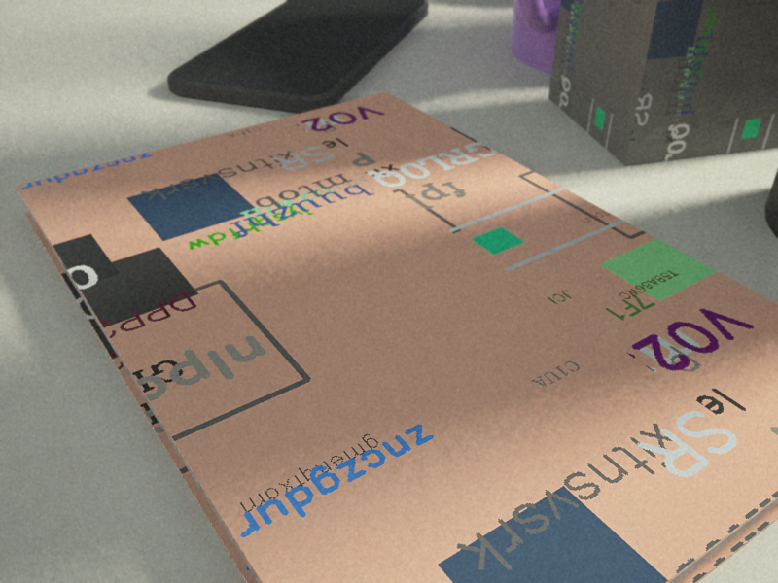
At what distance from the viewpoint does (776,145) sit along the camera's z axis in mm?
290

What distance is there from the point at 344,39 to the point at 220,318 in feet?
0.738

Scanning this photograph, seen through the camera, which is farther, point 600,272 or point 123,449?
point 600,272

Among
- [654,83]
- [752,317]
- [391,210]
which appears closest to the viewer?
[752,317]

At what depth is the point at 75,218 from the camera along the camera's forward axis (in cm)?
22.7

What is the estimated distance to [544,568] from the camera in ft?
0.429

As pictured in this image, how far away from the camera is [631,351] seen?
6.98 inches

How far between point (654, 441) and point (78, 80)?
303 millimetres

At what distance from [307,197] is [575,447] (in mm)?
120

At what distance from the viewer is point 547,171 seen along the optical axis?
27.5cm

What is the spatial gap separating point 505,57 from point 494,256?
0.196 m

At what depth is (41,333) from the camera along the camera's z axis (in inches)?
7.86

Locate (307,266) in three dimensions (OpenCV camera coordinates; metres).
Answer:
(-0.022, -0.007, 0.206)

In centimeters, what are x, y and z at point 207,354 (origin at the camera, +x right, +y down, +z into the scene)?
(-4.2, 1.4, 17.6)

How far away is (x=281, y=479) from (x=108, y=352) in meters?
0.071

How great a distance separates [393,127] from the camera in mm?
280

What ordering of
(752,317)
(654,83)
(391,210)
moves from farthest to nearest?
(654,83) > (391,210) > (752,317)

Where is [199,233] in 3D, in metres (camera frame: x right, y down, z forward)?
(-0.054, -0.017, 0.219)

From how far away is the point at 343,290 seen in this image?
0.197m

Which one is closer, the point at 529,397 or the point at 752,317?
the point at 529,397

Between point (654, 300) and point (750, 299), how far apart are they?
0.024 metres

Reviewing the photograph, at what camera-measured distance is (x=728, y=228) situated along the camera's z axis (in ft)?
0.797
